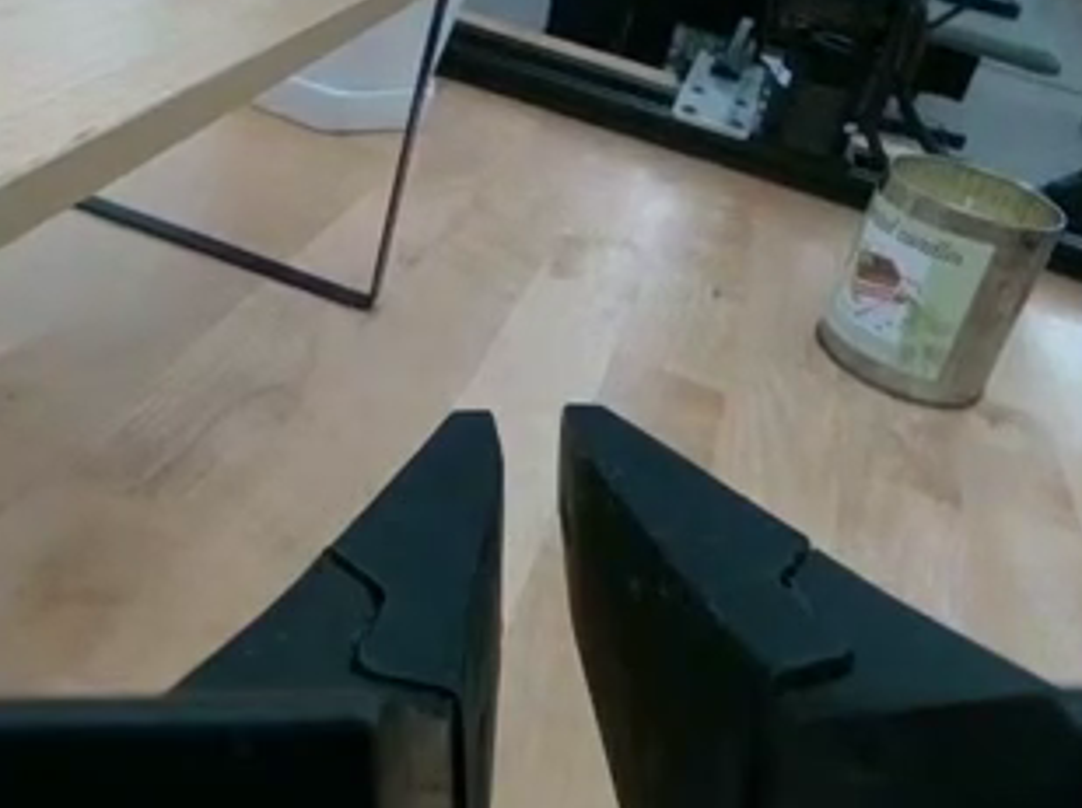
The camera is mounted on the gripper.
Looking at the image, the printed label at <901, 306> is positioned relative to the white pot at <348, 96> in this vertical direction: down.
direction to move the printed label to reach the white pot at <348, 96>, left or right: left
